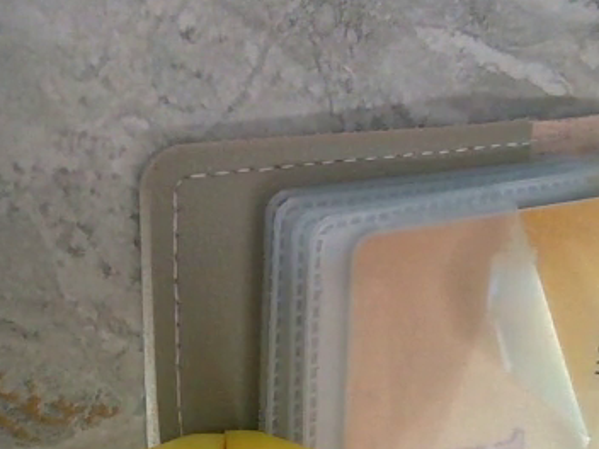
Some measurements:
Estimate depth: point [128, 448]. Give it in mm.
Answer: 86 mm
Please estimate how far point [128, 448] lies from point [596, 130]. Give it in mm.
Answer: 91 mm
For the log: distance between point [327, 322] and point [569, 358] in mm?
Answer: 45 mm
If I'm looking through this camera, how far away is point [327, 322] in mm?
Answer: 83 mm
